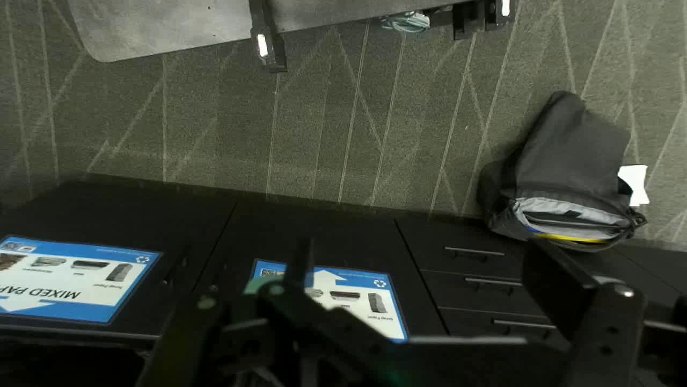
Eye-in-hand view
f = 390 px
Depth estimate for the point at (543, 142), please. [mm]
1180

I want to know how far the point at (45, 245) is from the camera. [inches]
29.8

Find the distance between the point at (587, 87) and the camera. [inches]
47.8

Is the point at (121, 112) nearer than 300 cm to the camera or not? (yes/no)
Yes

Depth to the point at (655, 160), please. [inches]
51.7

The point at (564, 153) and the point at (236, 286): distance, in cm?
102.6

